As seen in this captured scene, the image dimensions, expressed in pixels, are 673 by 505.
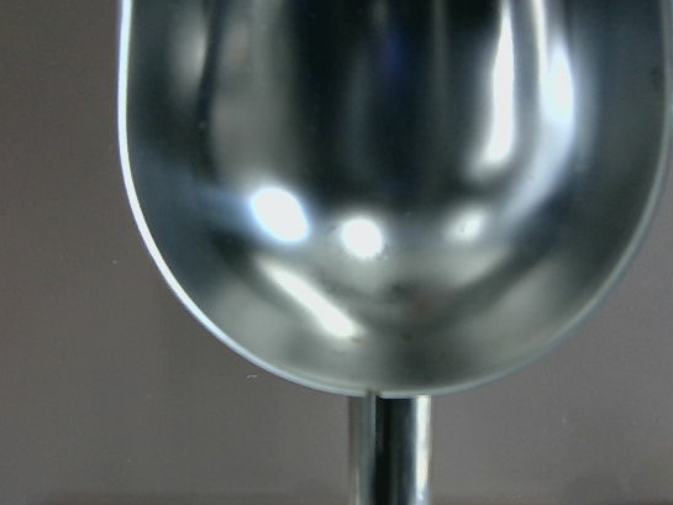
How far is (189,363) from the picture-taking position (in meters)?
0.318

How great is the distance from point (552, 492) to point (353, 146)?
1.040 ft

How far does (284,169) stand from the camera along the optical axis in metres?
0.134

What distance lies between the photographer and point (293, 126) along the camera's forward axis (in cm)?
13.4

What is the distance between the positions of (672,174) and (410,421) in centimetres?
26.1

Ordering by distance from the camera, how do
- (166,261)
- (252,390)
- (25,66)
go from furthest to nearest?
1. (252,390)
2. (25,66)
3. (166,261)

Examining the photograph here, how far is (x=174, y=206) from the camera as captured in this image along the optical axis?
4.84 inches

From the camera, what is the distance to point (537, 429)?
34.6 cm

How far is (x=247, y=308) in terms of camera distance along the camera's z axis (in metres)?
0.123

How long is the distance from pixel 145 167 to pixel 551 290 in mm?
93

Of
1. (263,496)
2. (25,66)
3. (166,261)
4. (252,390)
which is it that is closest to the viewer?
(166,261)

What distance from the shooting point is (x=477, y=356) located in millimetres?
118

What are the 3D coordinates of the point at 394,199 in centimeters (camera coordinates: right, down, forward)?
(1.4, -1.3, 13.5)

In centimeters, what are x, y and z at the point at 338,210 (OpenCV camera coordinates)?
(0.1, -1.0, 13.5)

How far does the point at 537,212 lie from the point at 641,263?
22.3cm

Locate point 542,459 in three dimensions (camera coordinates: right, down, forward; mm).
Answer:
(128, 129, 353)

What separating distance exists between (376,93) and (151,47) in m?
0.051

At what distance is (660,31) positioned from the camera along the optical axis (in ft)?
0.416

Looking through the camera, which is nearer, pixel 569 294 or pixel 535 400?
pixel 569 294

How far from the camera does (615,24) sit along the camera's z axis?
0.417ft

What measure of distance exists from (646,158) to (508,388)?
23.6 centimetres

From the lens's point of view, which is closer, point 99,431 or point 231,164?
point 231,164
